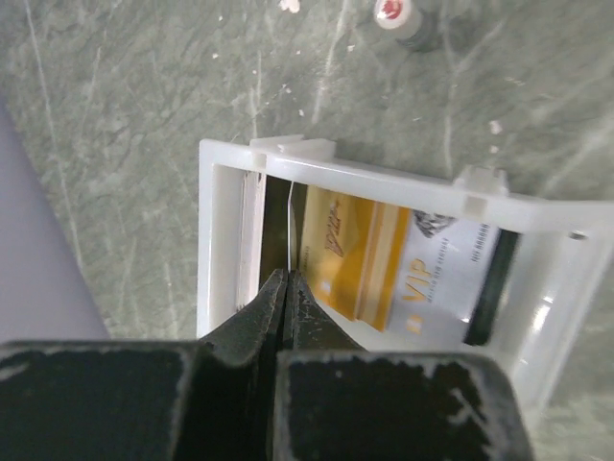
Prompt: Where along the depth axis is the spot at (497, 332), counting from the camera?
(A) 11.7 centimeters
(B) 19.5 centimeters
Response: (B) 19.5 centimeters

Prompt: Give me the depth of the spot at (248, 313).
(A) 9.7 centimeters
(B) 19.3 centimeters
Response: (A) 9.7 centimeters

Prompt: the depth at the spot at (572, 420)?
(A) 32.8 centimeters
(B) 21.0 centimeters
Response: (B) 21.0 centimeters

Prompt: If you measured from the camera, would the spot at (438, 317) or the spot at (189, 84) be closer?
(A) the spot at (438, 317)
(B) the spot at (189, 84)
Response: (A) the spot at (438, 317)

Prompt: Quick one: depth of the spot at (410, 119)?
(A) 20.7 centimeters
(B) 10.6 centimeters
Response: (A) 20.7 centimeters

